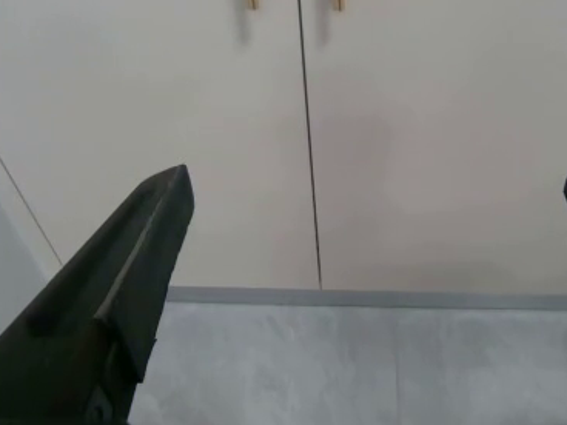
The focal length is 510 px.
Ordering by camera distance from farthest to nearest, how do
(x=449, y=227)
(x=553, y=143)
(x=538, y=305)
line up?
(x=538, y=305) > (x=449, y=227) > (x=553, y=143)

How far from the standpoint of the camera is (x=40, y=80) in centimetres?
57.3

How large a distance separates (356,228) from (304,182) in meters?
0.10

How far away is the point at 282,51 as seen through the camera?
0.50 metres

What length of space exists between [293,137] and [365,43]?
0.14m

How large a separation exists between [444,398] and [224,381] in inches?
13.64

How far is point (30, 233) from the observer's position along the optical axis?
0.74 meters

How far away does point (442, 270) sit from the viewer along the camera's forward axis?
2.228 feet

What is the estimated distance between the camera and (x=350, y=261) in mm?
691

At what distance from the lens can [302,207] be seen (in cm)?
63.1

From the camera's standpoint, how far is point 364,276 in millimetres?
707

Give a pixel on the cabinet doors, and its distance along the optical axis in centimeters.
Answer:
[472, 74], 48.6 centimeters

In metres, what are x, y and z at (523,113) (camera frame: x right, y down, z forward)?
(0.254, -0.105, 0.504)

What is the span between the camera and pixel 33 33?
0.54 m

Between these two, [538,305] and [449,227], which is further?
[538,305]

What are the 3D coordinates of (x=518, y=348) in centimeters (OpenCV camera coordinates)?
(38.9, 22.7, 79.4)

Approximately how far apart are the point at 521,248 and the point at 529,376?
10.14 inches

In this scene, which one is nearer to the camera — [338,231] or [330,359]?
[338,231]
